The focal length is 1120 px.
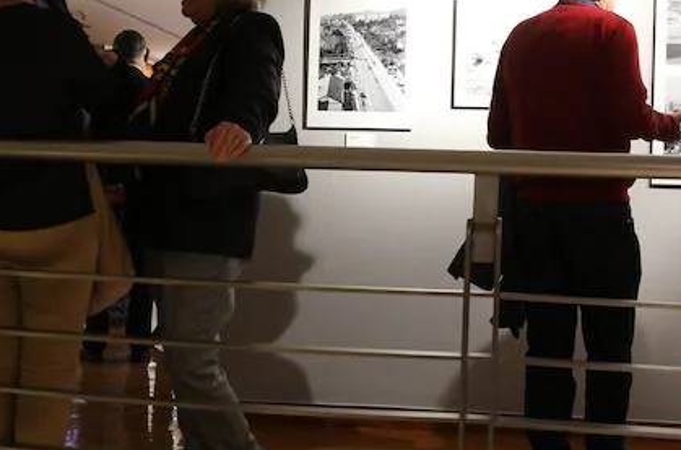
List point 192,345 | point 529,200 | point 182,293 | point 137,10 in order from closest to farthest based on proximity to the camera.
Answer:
point 192,345 < point 182,293 < point 529,200 < point 137,10

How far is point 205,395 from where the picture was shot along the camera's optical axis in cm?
267

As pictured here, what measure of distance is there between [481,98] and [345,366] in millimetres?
1272

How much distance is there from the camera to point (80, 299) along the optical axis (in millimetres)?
2484

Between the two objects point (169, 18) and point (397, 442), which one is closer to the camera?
point (397, 442)

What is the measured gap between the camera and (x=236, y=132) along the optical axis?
7.42ft

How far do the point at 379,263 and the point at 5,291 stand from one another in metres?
2.50

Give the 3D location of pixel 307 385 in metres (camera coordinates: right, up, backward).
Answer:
(-0.14, -0.69, -4.79)

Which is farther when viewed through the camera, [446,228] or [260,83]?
[446,228]

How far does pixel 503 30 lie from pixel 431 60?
1.06ft

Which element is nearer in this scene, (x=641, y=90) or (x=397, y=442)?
(x=641, y=90)

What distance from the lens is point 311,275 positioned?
189 inches

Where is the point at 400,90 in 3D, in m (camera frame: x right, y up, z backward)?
(0.25, 0.57, -4.74)

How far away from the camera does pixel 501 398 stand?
4.62 meters

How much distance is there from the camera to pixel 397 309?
15.5ft

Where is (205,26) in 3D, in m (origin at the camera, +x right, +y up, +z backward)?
(-0.33, 0.48, -2.71)

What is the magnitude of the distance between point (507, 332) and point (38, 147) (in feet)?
9.03

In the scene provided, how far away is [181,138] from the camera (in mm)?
2652

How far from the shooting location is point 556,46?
3206mm

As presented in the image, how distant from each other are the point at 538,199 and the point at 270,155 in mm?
1118

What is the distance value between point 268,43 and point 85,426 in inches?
81.6

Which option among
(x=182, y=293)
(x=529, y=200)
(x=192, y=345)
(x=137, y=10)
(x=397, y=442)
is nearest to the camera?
(x=192, y=345)

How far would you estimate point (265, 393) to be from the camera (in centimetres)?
479
